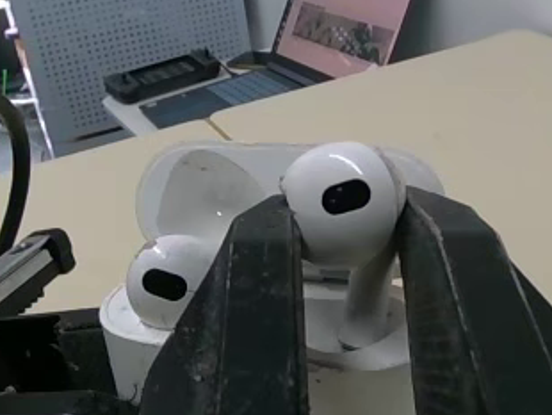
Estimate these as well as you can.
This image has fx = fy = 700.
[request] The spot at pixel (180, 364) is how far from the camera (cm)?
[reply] 6.8 cm
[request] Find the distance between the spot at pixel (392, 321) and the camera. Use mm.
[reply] 105 mm
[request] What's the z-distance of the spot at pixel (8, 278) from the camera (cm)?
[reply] 15.9 cm
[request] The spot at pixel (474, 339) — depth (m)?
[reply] 0.067 m
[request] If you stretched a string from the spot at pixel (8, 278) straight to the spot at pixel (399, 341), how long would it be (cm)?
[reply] 9.6 cm
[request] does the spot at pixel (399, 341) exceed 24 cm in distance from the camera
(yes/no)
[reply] no
